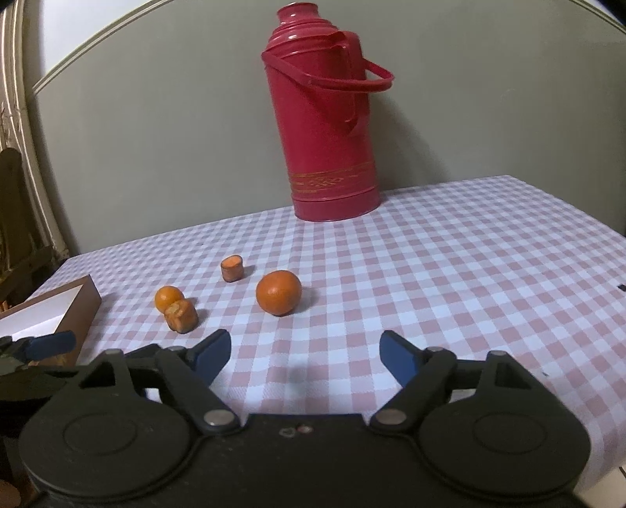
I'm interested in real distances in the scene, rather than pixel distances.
Checking: how far is the spot at pixel x=98, y=325 from the spot at pixel x=112, y=220? Answer: 0.446 m
Of the spot at pixel x=483, y=88 and the spot at pixel x=112, y=220, which is a longer way from the camera? Answer: the spot at pixel x=112, y=220
How far away does the spot at pixel x=334, y=204 sit from the point where this was shot? Answer: 0.435 m
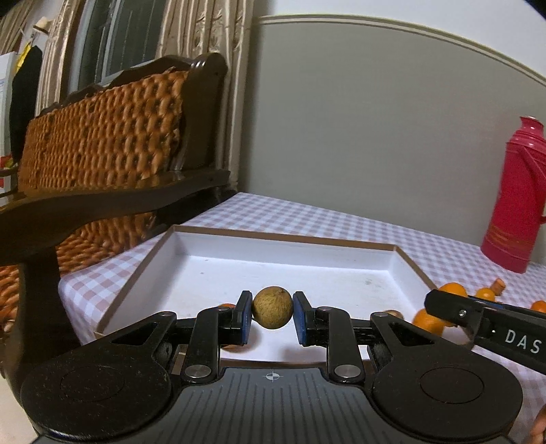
Checking: how far is the spot at pixel x=97, y=265 from the spot at pixel x=465, y=358? Answer: 0.393 m
Of the spot at pixel x=465, y=358 and the spot at pixel x=210, y=153, which is a longer way from the camera? Answer: the spot at pixel x=210, y=153
How far away does the spot at pixel x=416, y=285 sit from the point where this was shot? Answer: 0.289 m
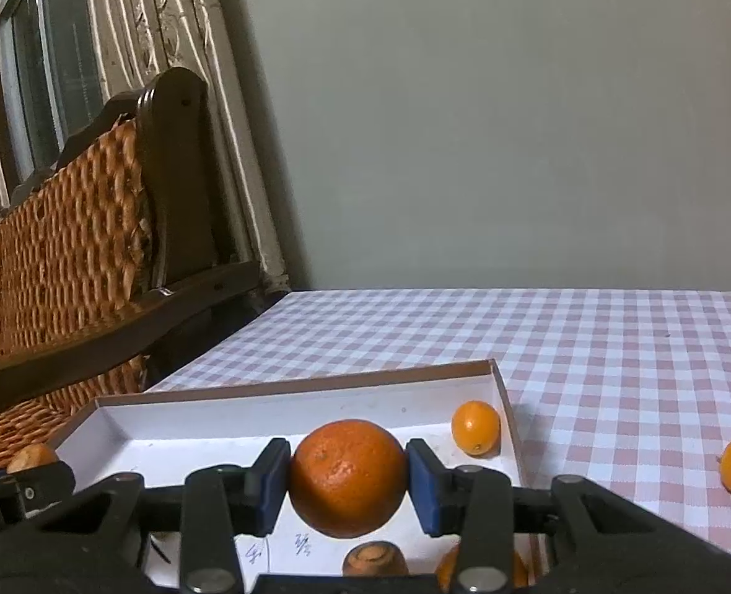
Checking: how far is the spot at pixel x=424, y=293 from the spot at pixel x=384, y=27? Answer: 0.361 m
Of the spot at pixel x=283, y=390 and the spot at pixel x=70, y=67, which is a longer way from the camera? Answer: the spot at pixel x=70, y=67
How far away does the spot at pixel x=428, y=545 sit from the point where this was shot? Answer: 0.204 m
